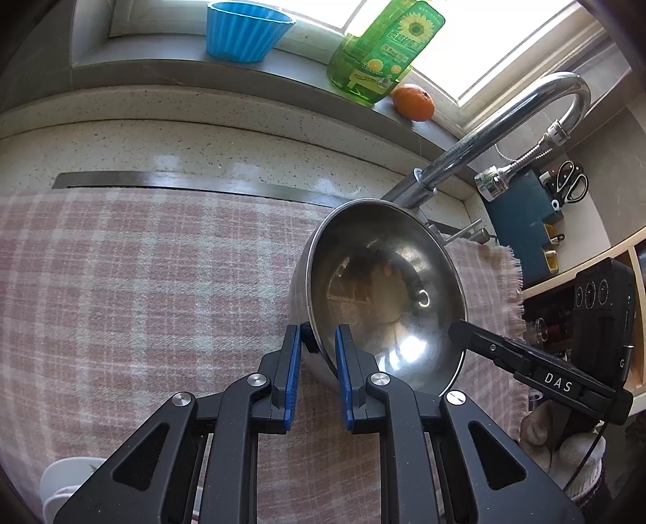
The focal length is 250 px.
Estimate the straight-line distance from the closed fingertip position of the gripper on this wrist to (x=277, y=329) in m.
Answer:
0.062

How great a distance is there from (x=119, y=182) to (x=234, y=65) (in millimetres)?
186

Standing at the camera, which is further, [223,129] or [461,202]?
[461,202]

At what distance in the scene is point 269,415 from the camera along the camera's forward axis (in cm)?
6.6

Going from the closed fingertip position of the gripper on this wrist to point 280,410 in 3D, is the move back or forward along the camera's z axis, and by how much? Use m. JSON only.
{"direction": "back", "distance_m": 0.062}

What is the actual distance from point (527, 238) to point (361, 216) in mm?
502

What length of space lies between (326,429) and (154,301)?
0.163 m

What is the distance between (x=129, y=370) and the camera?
120mm

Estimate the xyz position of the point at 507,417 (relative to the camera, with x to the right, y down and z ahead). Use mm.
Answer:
(364, 289, 306)

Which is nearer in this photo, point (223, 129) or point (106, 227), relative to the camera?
point (106, 227)

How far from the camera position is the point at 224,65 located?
201mm

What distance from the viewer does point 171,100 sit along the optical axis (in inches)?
8.29

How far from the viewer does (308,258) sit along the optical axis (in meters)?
0.125

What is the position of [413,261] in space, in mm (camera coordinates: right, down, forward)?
(78, -5, 195)

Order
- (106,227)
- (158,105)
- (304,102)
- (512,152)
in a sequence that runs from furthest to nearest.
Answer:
(512,152) > (304,102) > (158,105) > (106,227)

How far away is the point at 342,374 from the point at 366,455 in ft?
0.538

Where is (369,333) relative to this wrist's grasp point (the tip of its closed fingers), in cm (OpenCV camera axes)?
(3.5, 1.0, 3.3)

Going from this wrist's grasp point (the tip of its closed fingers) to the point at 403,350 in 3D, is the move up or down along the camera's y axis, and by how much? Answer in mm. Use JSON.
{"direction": "down", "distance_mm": 26}

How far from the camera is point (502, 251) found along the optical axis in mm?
422

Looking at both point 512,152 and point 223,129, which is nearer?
point 223,129

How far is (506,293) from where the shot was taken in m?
0.408

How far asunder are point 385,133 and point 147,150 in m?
0.339

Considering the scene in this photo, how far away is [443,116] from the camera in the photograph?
423 millimetres

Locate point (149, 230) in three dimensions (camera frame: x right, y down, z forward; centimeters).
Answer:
(-13.5, -3.0, 16.3)

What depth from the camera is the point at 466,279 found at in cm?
34.5

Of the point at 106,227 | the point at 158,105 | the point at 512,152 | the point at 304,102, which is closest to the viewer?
the point at 106,227

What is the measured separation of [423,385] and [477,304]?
0.866ft
